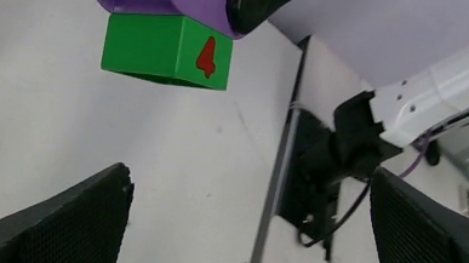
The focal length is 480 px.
To lose sight of the green brick at column 155, row 47 as quickly as possible by panning, which way should the camera go, right or left?
Right
After exchanging the two side halves of this picture, would the left half contain the green brick at column 155, row 47?
No
